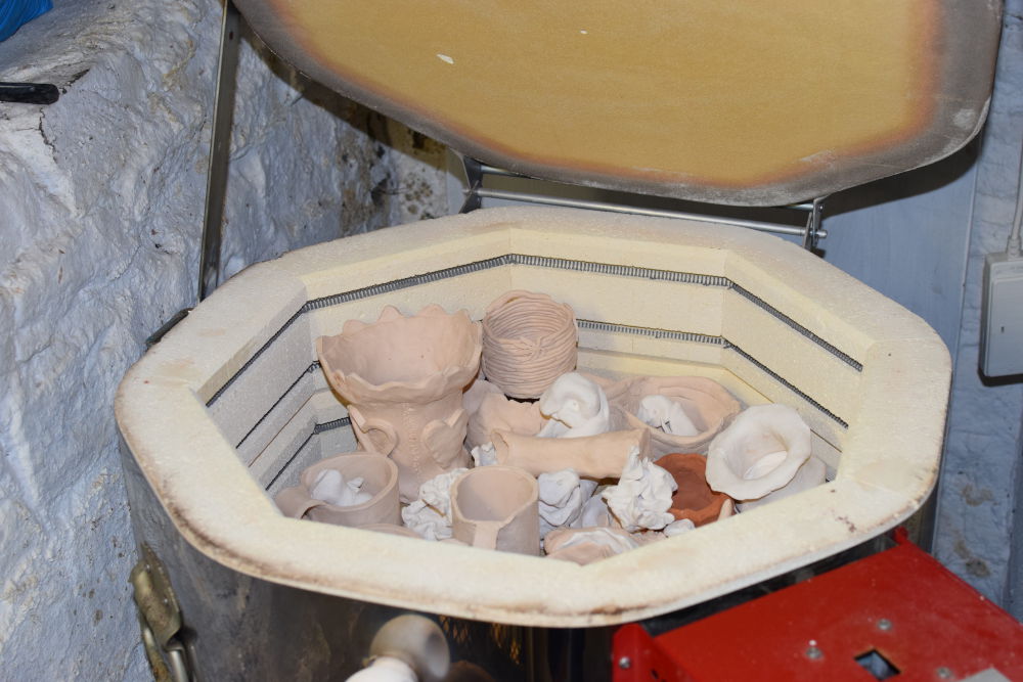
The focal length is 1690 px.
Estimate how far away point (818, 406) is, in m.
1.44
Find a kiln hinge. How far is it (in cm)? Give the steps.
Position in the image: (572, 202)
Edges: (468, 184), (827, 233)
Size in pixels = sqrt((827 - 468)^2 + (233 - 184)^2) = 362 px
Physical size ≈ 35.5 cm
Depth = focal length * physical size / size in pixels = 1690 * 35.5 / 362 = 165.7 cm
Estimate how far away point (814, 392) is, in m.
1.44
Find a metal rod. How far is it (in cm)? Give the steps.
Position in the image: (645, 212)
Edges: (476, 190), (826, 233)
Size in pixels = sqrt((826 - 476)^2 + (233 - 190)^2) = 353 px
Physical size ≈ 34.3 cm
Depth = focal length * physical size / size in pixels = 1690 * 34.3 / 353 = 164.2 cm
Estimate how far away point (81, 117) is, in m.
1.41
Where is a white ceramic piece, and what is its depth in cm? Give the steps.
Position in the image: (758, 452)
Edges: (711, 487), (802, 419)
Size in pixels = sqrt((802 - 711)^2 + (487 - 419)^2) = 114 px
Physical size ≈ 9.3 cm
Depth = focal length * physical size / size in pixels = 1690 * 9.3 / 114 = 137.9 cm
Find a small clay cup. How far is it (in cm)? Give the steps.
Position in the image: (354, 512)
Edges: (274, 501), (397, 486)
Size in pixels = sqrt((397 - 274)^2 + (501 - 486)^2) = 124 px
Physical size ≈ 10.1 cm
Depth = focal length * physical size / size in pixels = 1690 * 10.1 / 124 = 137.7 cm
